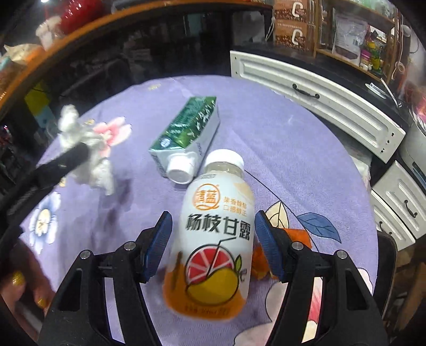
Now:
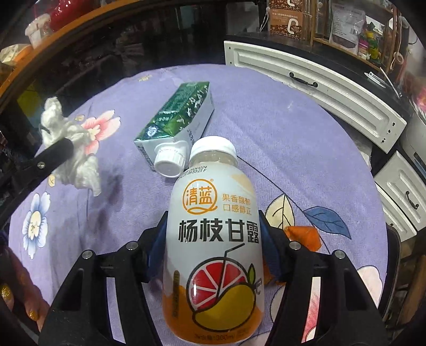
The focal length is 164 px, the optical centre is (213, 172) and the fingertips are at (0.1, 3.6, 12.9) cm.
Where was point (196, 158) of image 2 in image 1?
[208, 167]
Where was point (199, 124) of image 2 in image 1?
[206, 137]
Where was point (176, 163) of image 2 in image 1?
[186, 171]
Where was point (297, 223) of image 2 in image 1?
[291, 227]
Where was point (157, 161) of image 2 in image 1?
[170, 169]
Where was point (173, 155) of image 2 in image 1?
[184, 164]
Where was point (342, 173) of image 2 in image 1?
[334, 182]
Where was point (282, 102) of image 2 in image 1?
[283, 115]
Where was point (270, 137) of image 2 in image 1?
[271, 149]
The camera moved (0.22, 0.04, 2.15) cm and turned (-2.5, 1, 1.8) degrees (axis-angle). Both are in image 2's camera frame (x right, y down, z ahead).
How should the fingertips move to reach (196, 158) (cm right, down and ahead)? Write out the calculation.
In image 1: (208, 167)
Lens distortion: small
With the camera's turn undone = (208, 167) rotated by (2.5, -1, -1.8) degrees = (205, 160)
Disparity in x = 205 − 196 = 9 px, too small to triangulate
Depth by eye ≈ 12.0 cm
Right of the camera = (x − centre x) × depth / focal length = (196 − 213) × 12.0 / 164 = -1.2 cm
Down from the camera = (y − centre y) × depth / focal length = (158 − 172) × 12.0 / 164 = -1.0 cm
Offset = (right, down, depth) − fingertips = (-1.2, -1.0, 12.0) − (0.1, 3.6, 12.9) = (-1.3, -4.6, -0.9) cm
Would the fingertips close on that exact spot? no
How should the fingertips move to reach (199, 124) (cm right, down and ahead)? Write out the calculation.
In image 1: (206, 137)
Lens distortion: small
With the camera's turn undone = (206, 137) rotated by (2.5, -1, -1.8) degrees = (202, 130)
Disparity in y = 130 − 124 = 6 px, too small to triangulate
Depth by eye ≈ 17.7 cm
Right of the camera = (x − centre x) × depth / focal length = (199 − 213) × 17.7 / 164 = -1.5 cm
Down from the camera = (y − centre y) × depth / focal length = (124 − 172) × 17.7 / 164 = -5.2 cm
Offset = (right, down, depth) − fingertips = (-1.5, -5.2, 17.7) − (0.1, 3.6, 12.9) = (-1.6, -8.8, 4.8) cm
Would the fingertips close on that exact spot? no
